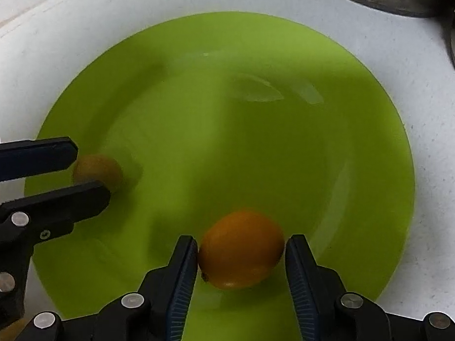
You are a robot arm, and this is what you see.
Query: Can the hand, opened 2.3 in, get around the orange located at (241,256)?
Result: Yes
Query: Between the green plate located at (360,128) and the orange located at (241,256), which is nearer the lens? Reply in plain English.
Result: The orange located at (241,256) and the green plate located at (360,128) differ in depth, and the closer of them is the orange.
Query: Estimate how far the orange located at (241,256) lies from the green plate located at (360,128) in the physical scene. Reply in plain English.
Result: A straight line from the green plate located at (360,128) to the orange located at (241,256) would be 97 mm long.
